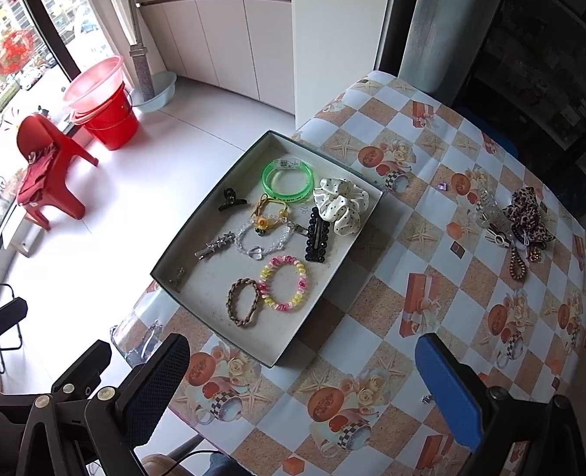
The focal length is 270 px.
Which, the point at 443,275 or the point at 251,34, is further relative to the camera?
the point at 251,34

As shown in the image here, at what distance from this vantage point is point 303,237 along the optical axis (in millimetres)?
379

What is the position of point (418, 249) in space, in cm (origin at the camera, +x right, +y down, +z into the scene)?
(18.9, 1.4, 37.3)

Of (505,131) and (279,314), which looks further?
(505,131)

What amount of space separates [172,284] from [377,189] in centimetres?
33.1

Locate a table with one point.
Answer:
(439,242)

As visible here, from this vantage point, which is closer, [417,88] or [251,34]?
[417,88]

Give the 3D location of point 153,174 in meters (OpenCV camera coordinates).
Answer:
(-0.668, -0.315, 1.144)

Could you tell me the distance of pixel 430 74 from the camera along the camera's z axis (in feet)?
1.53

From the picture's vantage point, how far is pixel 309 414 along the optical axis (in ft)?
0.96

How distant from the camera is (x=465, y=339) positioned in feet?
1.04

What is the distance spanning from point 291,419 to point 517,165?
2.225 ft

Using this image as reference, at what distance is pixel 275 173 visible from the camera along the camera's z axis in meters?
0.42

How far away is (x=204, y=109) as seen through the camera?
50.20 inches

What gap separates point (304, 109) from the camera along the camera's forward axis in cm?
87.0

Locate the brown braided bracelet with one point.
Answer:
(243, 301)

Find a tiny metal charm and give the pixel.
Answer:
(427, 398)

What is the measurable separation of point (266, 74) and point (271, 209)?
886 mm

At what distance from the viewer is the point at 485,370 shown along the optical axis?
294 mm

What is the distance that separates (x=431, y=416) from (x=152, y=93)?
181.5 centimetres
